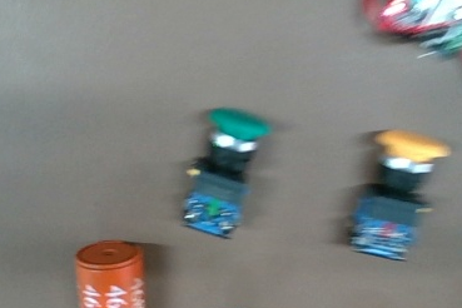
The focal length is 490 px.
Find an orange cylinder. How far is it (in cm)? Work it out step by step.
Location: (109, 264)
Edges: (80, 306), (145, 301)
Span in pixels = √((145 − 80)² + (306 − 301)²) = 65 px
Physical span ≈ 4.5 cm
Distance from the camera = focal length × physical span / span in pixels = 490 × 4.5 / 65 = 33.9 cm
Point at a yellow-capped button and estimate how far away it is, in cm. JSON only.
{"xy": [401, 144], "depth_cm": 29.2}
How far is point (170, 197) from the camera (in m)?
0.34
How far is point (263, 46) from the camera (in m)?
0.31
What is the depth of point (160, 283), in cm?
36.7
